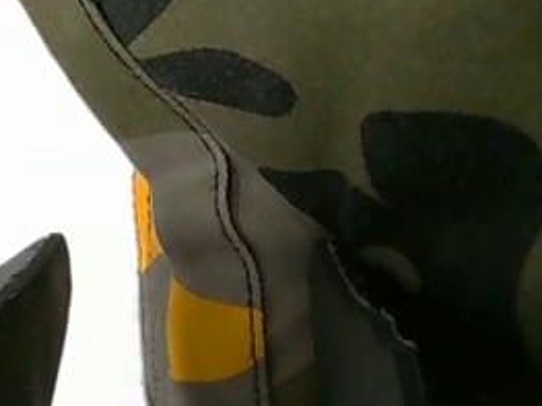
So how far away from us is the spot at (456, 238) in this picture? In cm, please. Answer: The depth is 12.1 cm.
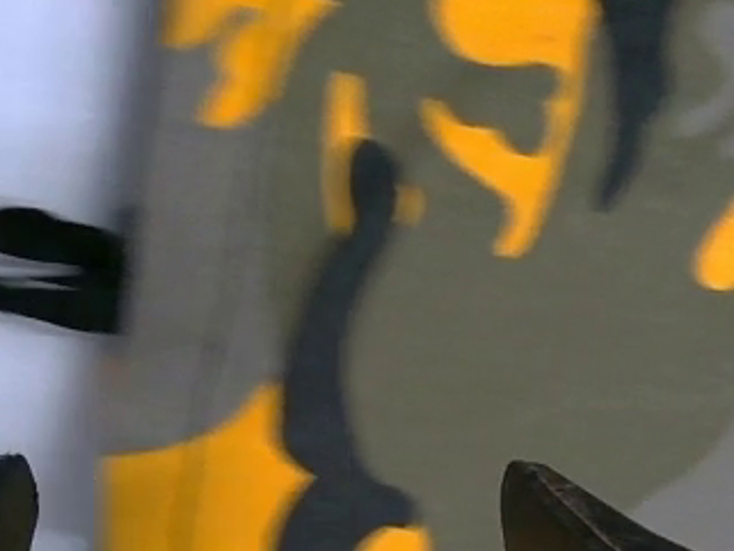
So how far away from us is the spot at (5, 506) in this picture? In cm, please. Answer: The depth is 13.1 cm.
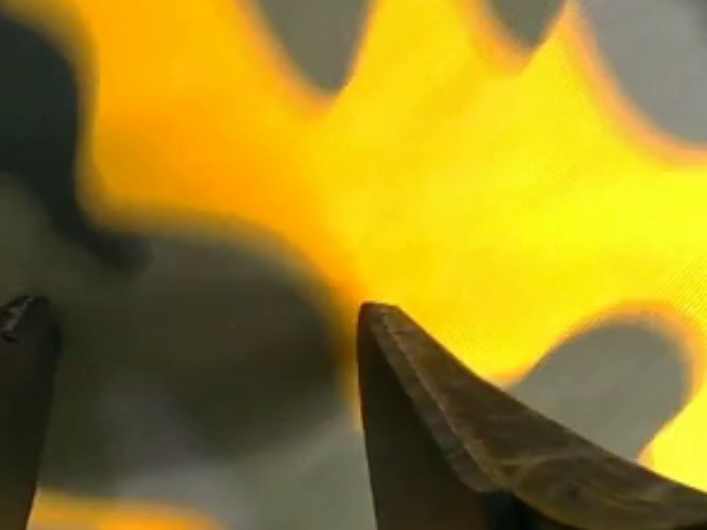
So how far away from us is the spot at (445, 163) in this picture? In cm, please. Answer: The depth is 15.2 cm.
